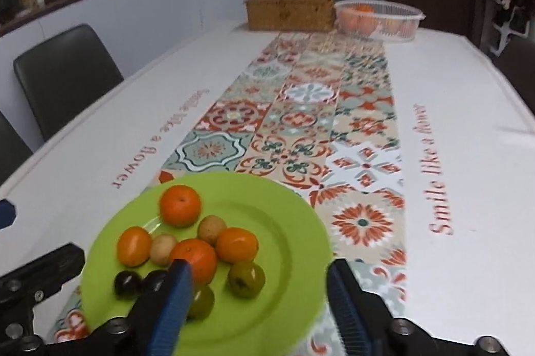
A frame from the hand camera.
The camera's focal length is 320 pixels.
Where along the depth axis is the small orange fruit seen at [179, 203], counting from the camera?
roughly 28.5 centimetres
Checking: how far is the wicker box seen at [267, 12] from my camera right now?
roughly 82.8 centimetres
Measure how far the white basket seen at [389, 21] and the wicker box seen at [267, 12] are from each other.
roughly 34.9 centimetres
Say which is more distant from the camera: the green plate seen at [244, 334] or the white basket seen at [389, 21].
the white basket
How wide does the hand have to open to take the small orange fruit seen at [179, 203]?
roughly 4.1 centimetres
